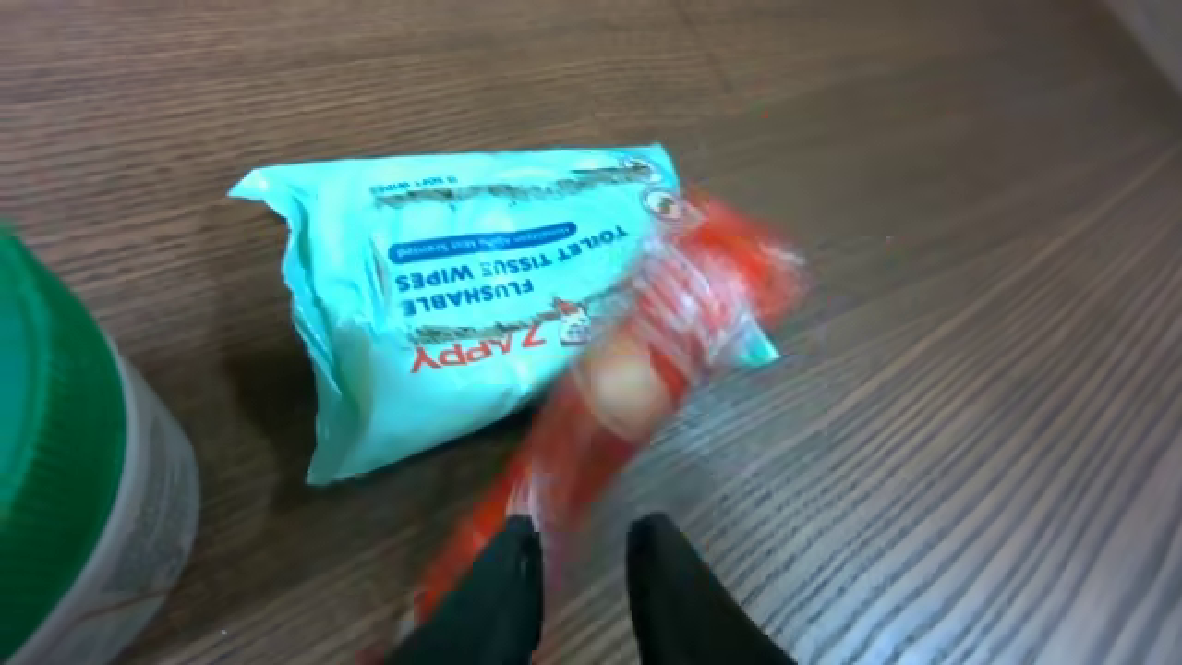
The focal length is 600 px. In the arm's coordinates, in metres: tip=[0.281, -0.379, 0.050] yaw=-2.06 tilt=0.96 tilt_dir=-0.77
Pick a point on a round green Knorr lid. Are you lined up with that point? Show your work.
Round green Knorr lid: at (63, 431)
Where the gripper would land, going straight down: (491, 573)
Error right in the picture ≈ -0.065 m
Error up in the picture ≈ 0.006 m
Picture right, in the arm's axes = (cos(yaw), sin(yaw)) = (cos(-2.06), sin(-2.06)) = (-0.470, -0.883)
Picture up, in the arm's axes = (-sin(yaw), cos(yaw)) = (0.883, -0.470)
Move = error right × picture right + error up × picture up = -0.065 × (-0.470, -0.883) + 0.006 × (0.883, -0.470) = (0.036, 0.055) m
New position = tip + move = (0.281, -0.379) + (0.036, 0.055) = (0.317, -0.324) m
Length of the move = √(0.036² + 0.055²) = 0.066 m
Lined up (within 0.02 m)? 0.066 ≥ 0.02, so no
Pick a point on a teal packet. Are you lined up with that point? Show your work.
Teal packet: at (462, 255)
Where the gripper would land, going straight down: (491, 573)
Error right in the picture ≈ -0.020 m
Error up in the picture ≈ 0.070 m
Picture right, in the arm's axes = (cos(yaw), sin(yaw)) = (cos(-2.06), sin(-2.06)) = (-0.470, -0.883)
Picture up, in the arm's axes = (-sin(yaw), cos(yaw)) = (0.883, -0.470)
Move = error right × picture right + error up × picture up = -0.020 × (-0.470, -0.883) + 0.070 × (0.883, -0.470) = (0.071, -0.015) m
New position = tip + move = (0.281, -0.379) + (0.071, -0.015) = (0.352, -0.394) m
Length of the move = √(0.071² + (-0.015)²) = 0.073 m
Lined up (within 0.02 m)? 0.073 ≥ 0.02, so no
